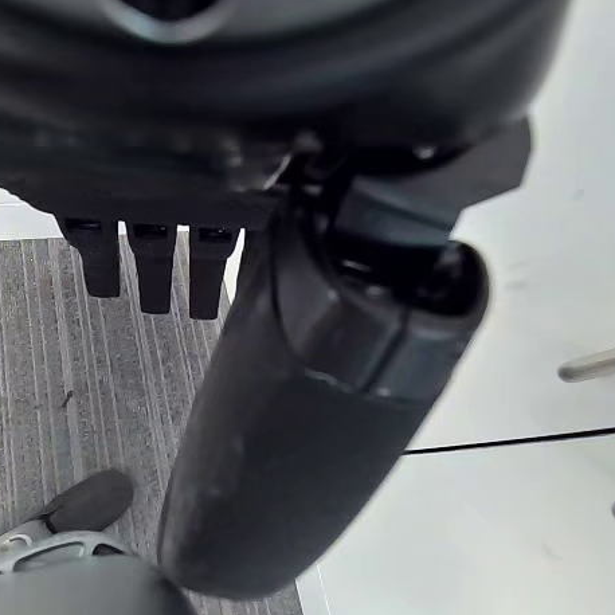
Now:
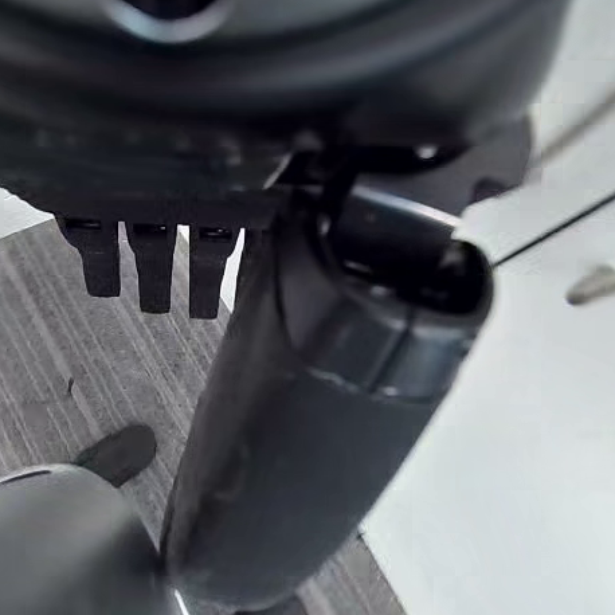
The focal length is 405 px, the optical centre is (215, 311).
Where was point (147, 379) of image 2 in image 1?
[144, 416]
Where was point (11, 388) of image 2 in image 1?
[11, 383]
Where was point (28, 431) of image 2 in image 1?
[11, 431]
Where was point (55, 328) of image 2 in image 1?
[74, 337]
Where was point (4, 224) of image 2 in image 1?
hidden
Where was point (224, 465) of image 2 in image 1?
on the gripper
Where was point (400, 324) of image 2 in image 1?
on the gripper
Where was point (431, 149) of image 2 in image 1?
on the gripper
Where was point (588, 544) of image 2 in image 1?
out of view
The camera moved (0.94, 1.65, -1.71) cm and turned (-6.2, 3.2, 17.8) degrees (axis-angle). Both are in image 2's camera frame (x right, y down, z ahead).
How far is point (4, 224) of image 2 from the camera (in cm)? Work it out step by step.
In image 1: hidden, so can't triangulate
Estimated depth ≈ 67.6 cm
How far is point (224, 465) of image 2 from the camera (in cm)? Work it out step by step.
In image 1: it moves with the camera, so can't triangulate
Estimated depth ≈ 6.8 cm
